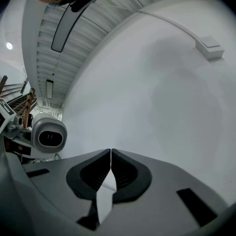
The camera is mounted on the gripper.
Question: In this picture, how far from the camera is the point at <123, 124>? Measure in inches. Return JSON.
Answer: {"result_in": 12.6}

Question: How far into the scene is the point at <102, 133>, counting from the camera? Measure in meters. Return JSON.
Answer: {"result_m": 0.415}

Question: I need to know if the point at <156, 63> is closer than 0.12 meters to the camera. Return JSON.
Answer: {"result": false}

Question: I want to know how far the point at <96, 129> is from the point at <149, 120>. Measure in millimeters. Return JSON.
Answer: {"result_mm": 352}

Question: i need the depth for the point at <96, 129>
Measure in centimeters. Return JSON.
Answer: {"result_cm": 46.6}

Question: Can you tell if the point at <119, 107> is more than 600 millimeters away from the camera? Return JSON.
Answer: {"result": false}

